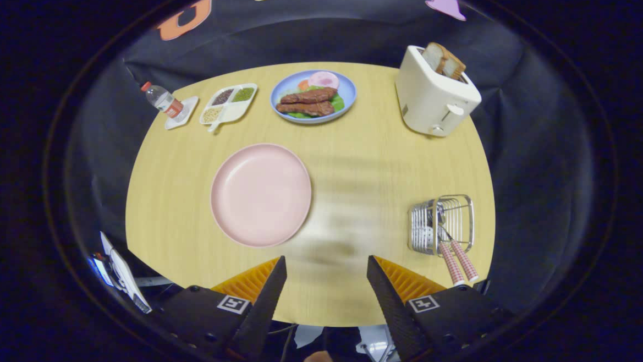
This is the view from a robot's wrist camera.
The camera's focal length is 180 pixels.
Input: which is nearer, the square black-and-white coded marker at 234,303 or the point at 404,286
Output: When the square black-and-white coded marker at 234,303 and the point at 404,286 are compared by distance to the camera, the closer is the square black-and-white coded marker at 234,303.
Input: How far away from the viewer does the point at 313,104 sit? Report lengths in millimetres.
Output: The camera is separated from the point at 313,104 by 368 mm.
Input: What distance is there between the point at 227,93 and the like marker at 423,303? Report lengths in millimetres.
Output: The Euclidean distance from the point at 227,93 to the like marker at 423,303 measures 635 mm.
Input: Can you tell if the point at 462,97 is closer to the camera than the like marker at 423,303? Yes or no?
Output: No
